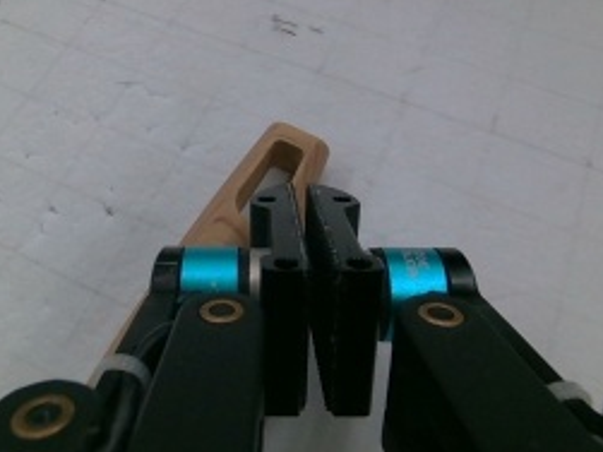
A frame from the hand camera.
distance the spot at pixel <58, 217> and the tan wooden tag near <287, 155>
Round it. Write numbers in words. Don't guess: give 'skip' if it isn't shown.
six centimetres
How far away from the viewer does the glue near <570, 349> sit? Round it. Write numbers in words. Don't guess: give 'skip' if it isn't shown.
skip
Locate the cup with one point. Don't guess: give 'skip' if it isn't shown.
skip
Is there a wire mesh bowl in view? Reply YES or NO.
NO
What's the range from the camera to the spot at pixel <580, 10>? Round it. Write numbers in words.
sixteen centimetres
